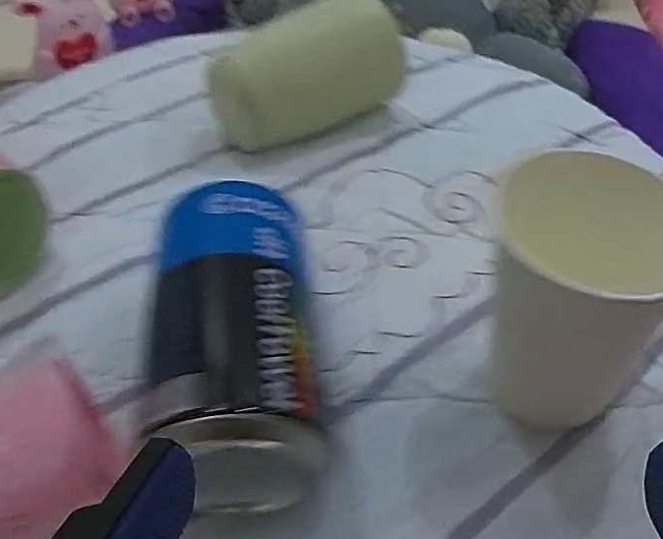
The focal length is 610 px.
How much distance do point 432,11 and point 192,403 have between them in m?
0.800

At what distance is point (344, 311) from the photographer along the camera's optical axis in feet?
0.853

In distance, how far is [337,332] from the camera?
0.825 feet

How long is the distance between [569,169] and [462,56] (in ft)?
0.908

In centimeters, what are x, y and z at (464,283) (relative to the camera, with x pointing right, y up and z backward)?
(5.9, -0.6, -26.6)

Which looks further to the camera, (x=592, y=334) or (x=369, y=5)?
(x=369, y=5)

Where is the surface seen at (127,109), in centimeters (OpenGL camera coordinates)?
(-14.1, 10.8, -38.8)

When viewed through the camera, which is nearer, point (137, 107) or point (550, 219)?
point (550, 219)

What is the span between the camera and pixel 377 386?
231mm

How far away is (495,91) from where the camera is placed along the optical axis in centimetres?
38.6

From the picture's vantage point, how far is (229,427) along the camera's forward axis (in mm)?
160

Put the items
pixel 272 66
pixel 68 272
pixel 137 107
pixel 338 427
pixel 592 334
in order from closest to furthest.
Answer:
pixel 592 334
pixel 338 427
pixel 68 272
pixel 272 66
pixel 137 107

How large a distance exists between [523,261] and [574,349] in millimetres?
35

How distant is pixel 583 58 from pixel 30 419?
860mm

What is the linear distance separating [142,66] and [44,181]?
144mm

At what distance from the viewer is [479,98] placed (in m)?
0.380

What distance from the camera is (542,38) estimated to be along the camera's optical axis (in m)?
0.908

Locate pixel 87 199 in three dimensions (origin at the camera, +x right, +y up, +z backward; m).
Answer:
(-0.139, 0.039, -0.323)

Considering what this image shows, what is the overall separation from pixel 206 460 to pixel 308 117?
221 millimetres

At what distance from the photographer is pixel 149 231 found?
0.302 m

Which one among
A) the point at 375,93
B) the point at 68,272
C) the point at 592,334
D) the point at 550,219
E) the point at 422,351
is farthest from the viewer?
the point at 375,93

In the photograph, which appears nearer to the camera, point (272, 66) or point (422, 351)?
point (422, 351)

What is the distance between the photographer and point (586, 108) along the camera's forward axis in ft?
1.261
